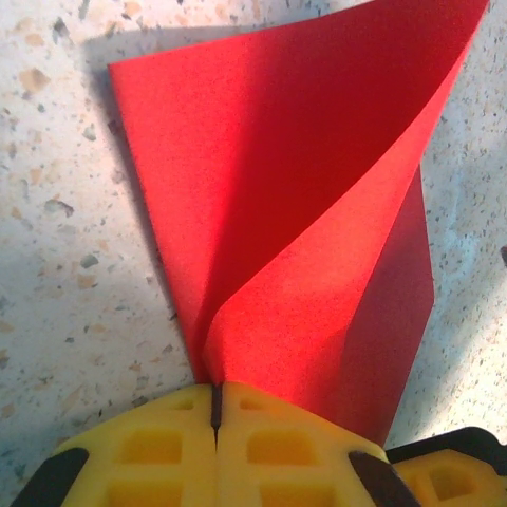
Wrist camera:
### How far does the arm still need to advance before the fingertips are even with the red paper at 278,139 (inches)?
0.7 in.

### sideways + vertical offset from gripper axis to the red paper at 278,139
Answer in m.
0.012 m right, 0.055 m up.

